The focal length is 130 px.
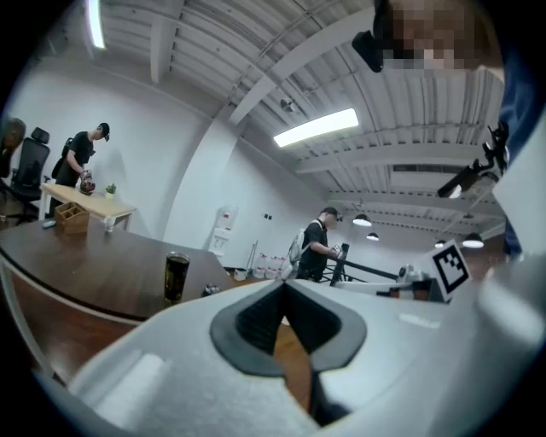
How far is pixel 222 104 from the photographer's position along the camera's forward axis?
1690mm

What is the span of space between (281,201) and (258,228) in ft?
2.78

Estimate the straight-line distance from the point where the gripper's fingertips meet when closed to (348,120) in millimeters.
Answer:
1468

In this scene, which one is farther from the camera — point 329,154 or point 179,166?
point 329,154

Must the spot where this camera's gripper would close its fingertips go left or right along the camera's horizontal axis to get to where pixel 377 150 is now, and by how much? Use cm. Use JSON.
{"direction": "right", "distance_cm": 161.4}

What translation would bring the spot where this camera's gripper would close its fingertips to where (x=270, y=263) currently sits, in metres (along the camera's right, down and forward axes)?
(-0.144, 0.997, 2.649)

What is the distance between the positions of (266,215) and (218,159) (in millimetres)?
1478

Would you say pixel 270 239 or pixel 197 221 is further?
pixel 270 239

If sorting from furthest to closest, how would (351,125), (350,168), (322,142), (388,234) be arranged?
1. (388,234)
2. (350,168)
3. (322,142)
4. (351,125)

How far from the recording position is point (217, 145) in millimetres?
1753

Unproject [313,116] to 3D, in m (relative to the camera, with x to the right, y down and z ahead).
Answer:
(0.561, -1.502, 1.601)

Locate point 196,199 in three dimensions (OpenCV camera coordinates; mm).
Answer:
(-1177, -253, 1716)

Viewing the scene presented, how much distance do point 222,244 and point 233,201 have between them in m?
0.80

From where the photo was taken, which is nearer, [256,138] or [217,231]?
[217,231]

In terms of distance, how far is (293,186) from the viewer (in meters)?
3.17

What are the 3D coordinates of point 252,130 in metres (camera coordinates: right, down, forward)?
(-0.448, -1.669, 2.190)

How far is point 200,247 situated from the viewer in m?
1.97

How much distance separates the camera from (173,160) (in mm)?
1529

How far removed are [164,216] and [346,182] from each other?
4093 millimetres

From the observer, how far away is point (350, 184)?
10.758ft

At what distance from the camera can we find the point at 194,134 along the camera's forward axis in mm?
1631

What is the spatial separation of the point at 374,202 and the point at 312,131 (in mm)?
2948

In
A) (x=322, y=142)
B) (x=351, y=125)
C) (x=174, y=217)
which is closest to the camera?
(x=351, y=125)

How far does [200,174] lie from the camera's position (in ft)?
5.52

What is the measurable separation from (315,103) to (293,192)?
6.743ft

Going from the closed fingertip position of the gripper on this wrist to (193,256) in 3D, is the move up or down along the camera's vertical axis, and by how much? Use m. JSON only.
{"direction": "down", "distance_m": 0.230}

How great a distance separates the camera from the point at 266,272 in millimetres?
2686
